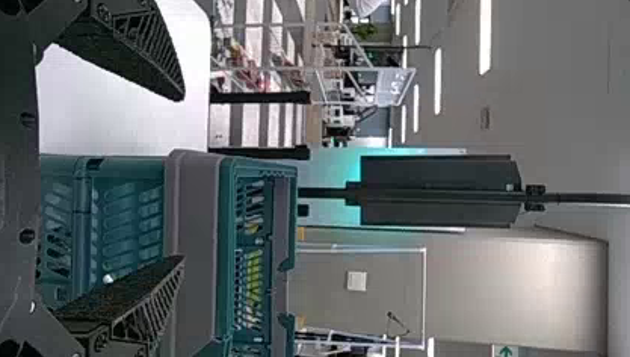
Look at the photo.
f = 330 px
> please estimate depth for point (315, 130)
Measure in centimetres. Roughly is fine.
555 centimetres
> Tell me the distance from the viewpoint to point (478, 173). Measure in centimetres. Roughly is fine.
147 centimetres
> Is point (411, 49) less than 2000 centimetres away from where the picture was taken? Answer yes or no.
Yes
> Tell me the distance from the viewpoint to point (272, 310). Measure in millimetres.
562 millimetres
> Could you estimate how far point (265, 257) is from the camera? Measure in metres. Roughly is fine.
0.56 metres
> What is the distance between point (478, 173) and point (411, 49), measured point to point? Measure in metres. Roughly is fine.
6.08 metres
